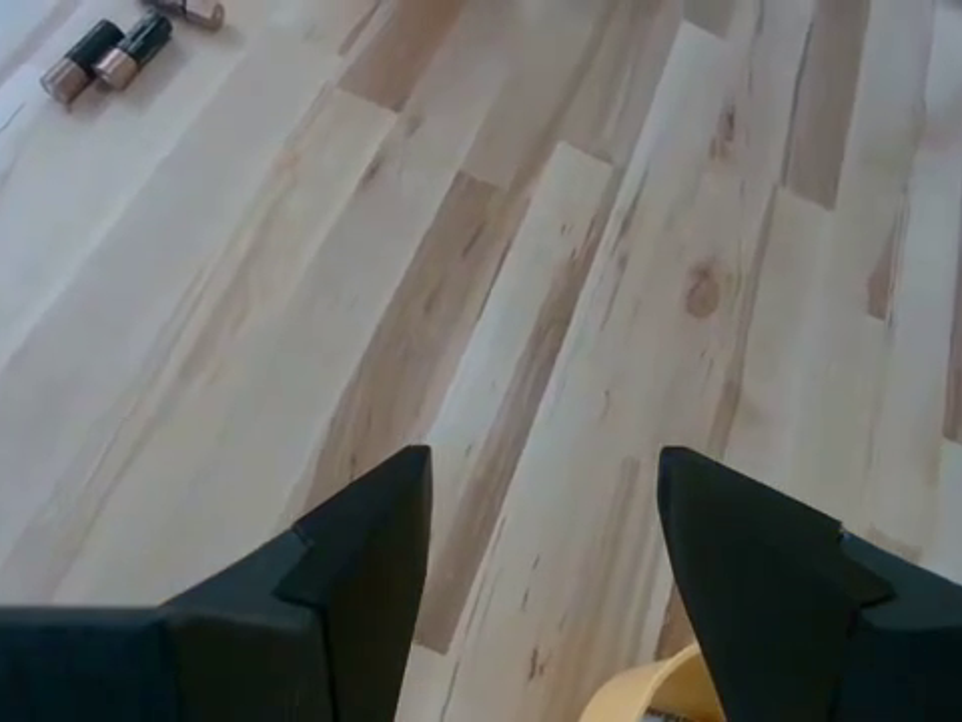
Operator: lateral delta fingertips to the Duracell battery at (71, 73)
Answer in a sentence.
Robot: Centering the tool tip on the Duracell battery at (71, 73) calls for a sideways translation of 0.224 m to the left.
Operator: lateral delta fingertips to the copper-topped battery at (145, 41)
Answer in a sentence.
Robot: Centering the tool tip on the copper-topped battery at (145, 41) calls for a sideways translation of 0.195 m to the left.
Operator: Quick one: depth of the Duracell battery at (71, 73)? Answer in a sentence.
Robot: The Duracell battery at (71, 73) has a depth from the camera of 0.322 m.
Operator: Need depth of the copper-topped battery at (145, 41) from the camera. Answer in a sentence.
Robot: In this image, the depth of the copper-topped battery at (145, 41) is roughly 0.338 m.
